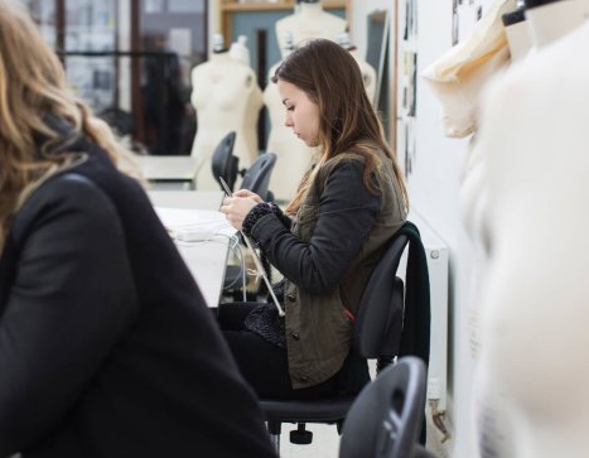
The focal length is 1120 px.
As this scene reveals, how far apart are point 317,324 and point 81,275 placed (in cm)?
110

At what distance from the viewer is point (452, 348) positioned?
3.41 m

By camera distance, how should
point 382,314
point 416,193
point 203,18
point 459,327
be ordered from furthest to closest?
point 203,18 → point 416,193 → point 459,327 → point 382,314

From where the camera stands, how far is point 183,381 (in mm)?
1330

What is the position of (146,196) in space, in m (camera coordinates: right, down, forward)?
(-0.18, -0.04, 1.37)

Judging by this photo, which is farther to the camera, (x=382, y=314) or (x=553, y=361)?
(x=382, y=314)

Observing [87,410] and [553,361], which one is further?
[87,410]

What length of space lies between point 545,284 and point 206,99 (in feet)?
20.3

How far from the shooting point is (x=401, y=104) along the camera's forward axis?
5351mm

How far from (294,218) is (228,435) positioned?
128cm

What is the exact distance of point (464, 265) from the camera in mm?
3073

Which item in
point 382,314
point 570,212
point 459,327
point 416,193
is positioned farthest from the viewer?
point 416,193

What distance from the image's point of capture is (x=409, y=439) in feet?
3.87

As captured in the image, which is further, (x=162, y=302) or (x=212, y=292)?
(x=212, y=292)

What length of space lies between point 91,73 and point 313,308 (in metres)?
8.00

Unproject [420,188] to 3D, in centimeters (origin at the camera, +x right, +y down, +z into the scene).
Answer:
(52, -17, 459)

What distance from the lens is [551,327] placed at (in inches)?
32.3

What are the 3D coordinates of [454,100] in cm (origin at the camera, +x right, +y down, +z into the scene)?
(23, -19, 163)

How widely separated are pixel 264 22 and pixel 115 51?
1.43m

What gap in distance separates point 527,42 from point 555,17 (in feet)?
0.98

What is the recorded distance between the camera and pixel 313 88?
97.8 inches

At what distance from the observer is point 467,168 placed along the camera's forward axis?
1515 millimetres

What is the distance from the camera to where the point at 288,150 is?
21.7 ft
